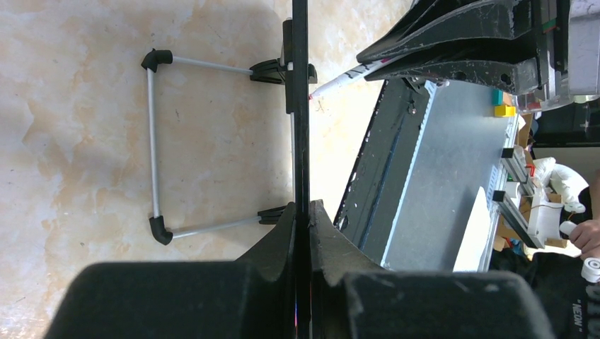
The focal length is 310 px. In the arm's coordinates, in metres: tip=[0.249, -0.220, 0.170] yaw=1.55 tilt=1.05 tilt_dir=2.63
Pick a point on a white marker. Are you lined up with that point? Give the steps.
White marker: pixel (363, 70)
Going straight down, the gripper lands at: (192, 191)
Error right in the picture ≈ 0.100 m
Error up in the picture ≈ 0.101 m
Picture right, in the arm's axes = (cos(yaw), sin(yaw)) = (cos(1.55), sin(1.55)) = (0.021, 1.000)
Picture up, in the arm's axes = (-sin(yaw), cos(yaw)) = (-1.000, 0.021)
Move = error right × picture right + error up × picture up = 0.100 × (0.021, 1.000) + 0.101 × (-1.000, 0.021) = (-0.099, 0.102) m
Goal = tip + move = (0.249, -0.220) + (-0.099, 0.102) = (0.150, -0.118) m
Distance to move = √((-0.099)² + 0.102²) = 0.142 m
Lined up (within 0.02 m)? 0.142 ≥ 0.02, so no
